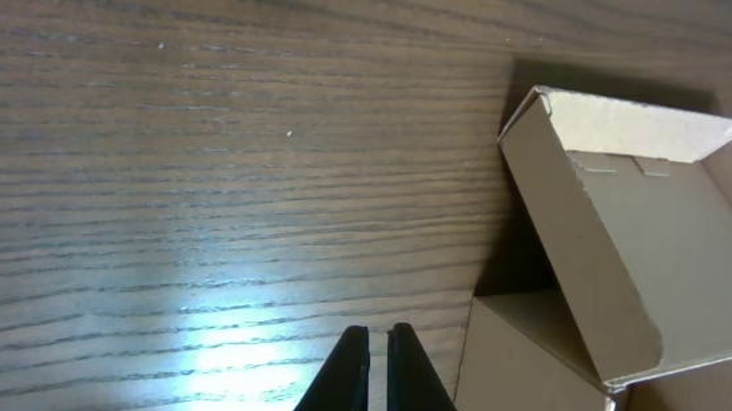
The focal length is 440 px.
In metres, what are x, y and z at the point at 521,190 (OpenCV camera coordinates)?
(0.084, -0.008, 0.233)

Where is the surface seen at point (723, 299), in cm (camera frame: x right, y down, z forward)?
(20.3, 5.3, 24.1)

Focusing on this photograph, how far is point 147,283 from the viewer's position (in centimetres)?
19.6

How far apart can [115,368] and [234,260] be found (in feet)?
0.232

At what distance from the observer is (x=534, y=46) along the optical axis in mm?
244

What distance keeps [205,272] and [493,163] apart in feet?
0.550

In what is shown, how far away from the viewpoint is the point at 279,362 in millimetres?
232

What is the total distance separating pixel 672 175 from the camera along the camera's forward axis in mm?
296

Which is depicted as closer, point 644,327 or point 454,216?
point 644,327

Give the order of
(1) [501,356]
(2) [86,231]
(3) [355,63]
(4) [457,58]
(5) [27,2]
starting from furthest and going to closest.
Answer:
(1) [501,356]
(4) [457,58]
(3) [355,63]
(2) [86,231]
(5) [27,2]

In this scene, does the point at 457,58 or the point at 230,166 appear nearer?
the point at 230,166

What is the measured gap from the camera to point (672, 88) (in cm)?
30.0

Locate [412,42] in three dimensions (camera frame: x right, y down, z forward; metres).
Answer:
(0.023, -0.082, 0.214)

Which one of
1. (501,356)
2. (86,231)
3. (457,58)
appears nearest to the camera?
(86,231)

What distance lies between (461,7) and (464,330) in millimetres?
192

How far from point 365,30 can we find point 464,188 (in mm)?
104

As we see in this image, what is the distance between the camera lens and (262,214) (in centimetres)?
20.8

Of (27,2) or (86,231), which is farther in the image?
(86,231)

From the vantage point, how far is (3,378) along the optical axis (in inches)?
7.20

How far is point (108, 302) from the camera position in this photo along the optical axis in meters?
0.191

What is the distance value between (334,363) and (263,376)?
175 mm

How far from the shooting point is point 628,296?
0.178 metres
